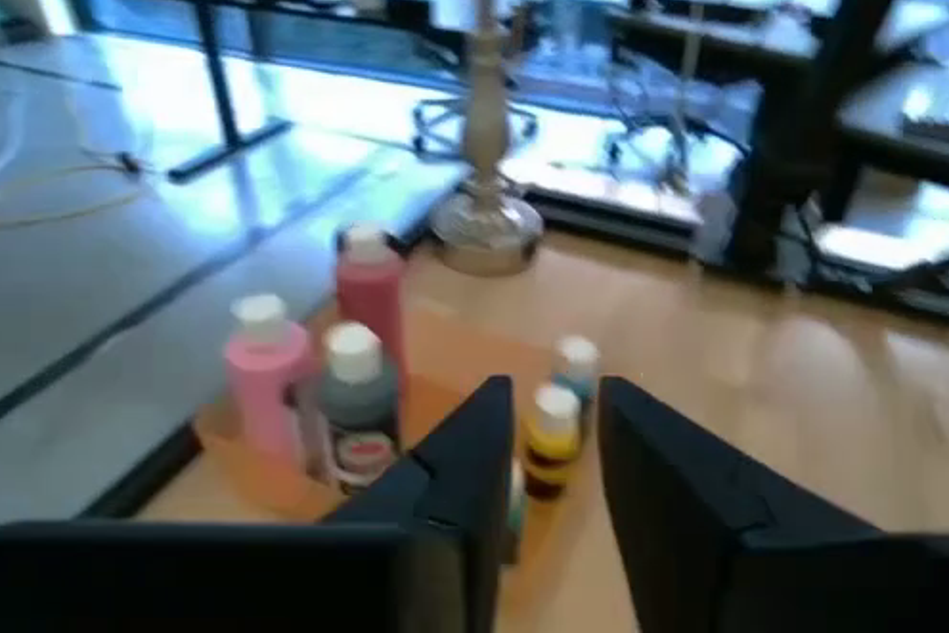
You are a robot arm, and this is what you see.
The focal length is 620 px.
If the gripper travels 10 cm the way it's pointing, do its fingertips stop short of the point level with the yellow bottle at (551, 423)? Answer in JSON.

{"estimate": true}

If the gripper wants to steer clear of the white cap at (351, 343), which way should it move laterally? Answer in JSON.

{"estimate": "right"}

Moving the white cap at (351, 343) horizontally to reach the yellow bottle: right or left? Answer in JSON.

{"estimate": "right"}

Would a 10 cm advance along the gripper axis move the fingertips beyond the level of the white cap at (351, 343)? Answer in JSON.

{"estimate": false}

